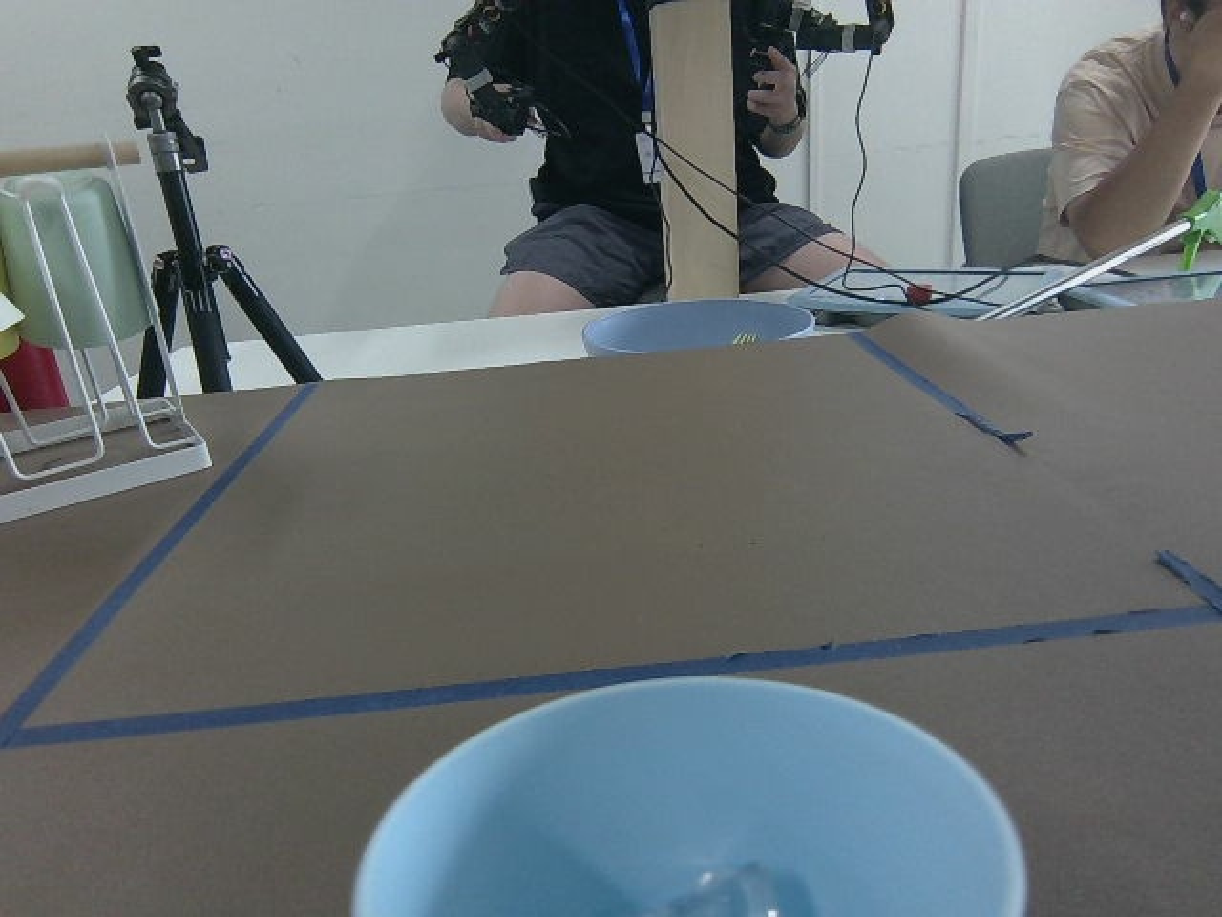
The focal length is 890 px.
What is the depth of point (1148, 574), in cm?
31.5
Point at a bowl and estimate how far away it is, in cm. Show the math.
Location: (694, 323)
Opposite edges: (582, 334), (808, 313)
Span in pixels = √((808 - 582)² + (334 - 313)²) = 227 px
Real span ≈ 19.7 cm
Distance = focal length × real span / span in pixels = 890 × 19.7 / 227 = 77.2 cm
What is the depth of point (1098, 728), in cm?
24.3
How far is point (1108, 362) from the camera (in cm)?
54.7
